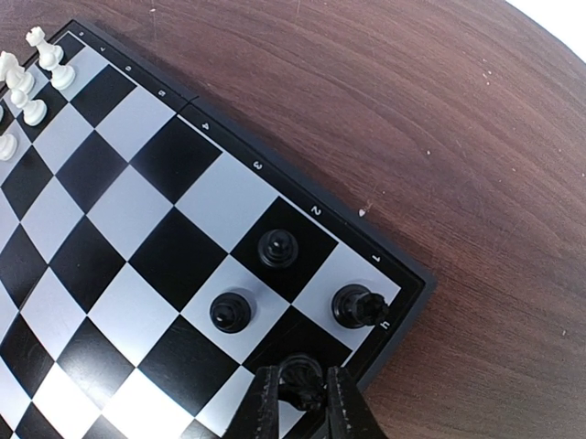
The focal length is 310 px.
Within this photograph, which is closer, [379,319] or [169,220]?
[379,319]

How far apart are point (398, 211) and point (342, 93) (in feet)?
0.236

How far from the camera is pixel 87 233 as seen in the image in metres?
0.117

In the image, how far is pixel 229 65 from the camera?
0.532 feet

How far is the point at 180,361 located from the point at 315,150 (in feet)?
0.378

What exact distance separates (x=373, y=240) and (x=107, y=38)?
0.192 meters

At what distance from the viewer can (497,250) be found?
148mm

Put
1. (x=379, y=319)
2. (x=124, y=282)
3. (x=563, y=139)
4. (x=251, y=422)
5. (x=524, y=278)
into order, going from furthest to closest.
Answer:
(x=563, y=139), (x=524, y=278), (x=124, y=282), (x=379, y=319), (x=251, y=422)

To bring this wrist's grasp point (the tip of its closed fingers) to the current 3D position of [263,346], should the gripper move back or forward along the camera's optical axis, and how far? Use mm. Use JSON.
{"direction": "forward", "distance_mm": 21}

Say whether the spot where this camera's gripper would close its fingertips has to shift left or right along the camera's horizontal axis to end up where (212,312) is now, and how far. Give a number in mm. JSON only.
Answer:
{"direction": "left", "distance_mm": 34}

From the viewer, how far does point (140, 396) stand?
0.103 m

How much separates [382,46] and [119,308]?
20.7 cm

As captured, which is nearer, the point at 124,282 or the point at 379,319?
the point at 379,319

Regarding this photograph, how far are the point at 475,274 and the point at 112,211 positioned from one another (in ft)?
0.592

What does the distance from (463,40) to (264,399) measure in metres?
0.255

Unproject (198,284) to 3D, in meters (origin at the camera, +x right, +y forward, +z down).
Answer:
(-0.039, 0.117, 0.027)

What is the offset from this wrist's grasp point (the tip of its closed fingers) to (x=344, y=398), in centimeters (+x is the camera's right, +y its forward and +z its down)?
(1.1, -2.1, -0.7)

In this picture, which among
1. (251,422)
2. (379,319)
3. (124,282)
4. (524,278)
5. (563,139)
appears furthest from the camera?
(563,139)

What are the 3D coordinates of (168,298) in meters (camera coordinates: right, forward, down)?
(-0.052, 0.115, 0.033)

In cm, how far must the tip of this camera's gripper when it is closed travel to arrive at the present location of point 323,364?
2.3

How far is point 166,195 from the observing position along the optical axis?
0.410ft

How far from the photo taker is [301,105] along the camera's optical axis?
0.159 m

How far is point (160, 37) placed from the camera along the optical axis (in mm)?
166

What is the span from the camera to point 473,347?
13.4cm

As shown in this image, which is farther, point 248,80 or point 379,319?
point 248,80

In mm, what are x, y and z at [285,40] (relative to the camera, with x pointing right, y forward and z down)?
(-8, 170, -109)

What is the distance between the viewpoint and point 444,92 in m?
0.170
